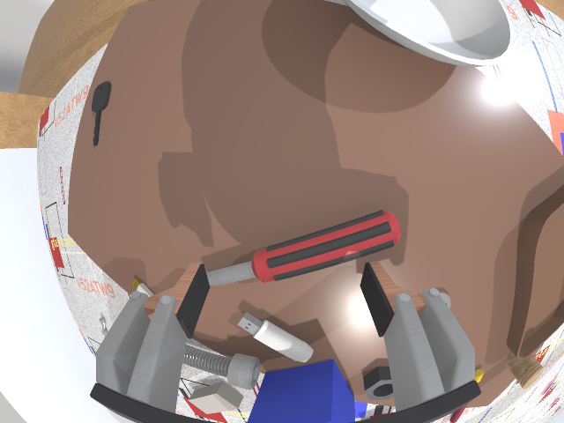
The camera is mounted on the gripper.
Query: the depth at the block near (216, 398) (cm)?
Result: The picture puts the block near (216, 398) at a depth of 13.2 cm.
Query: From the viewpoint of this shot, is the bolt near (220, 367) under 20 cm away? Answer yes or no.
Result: Yes
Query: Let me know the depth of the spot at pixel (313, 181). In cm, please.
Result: The spot at pixel (313, 181) appears at a camera distance of 10.6 cm.
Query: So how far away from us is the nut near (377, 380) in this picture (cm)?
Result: The distance between the lens and the nut near (377, 380) is 10.5 cm.
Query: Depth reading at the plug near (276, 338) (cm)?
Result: The camera's distance to the plug near (276, 338) comes out to 11.3 cm.
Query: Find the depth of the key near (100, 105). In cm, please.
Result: In this image, the depth of the key near (100, 105) is roughly 12.3 cm.
